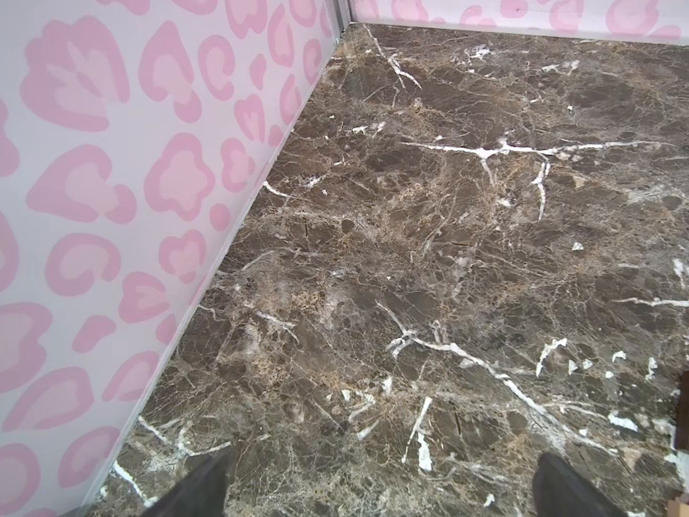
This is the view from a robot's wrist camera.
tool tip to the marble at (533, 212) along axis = 27.6cm
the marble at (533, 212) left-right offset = right 16.1cm
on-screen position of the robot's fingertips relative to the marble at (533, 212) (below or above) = below
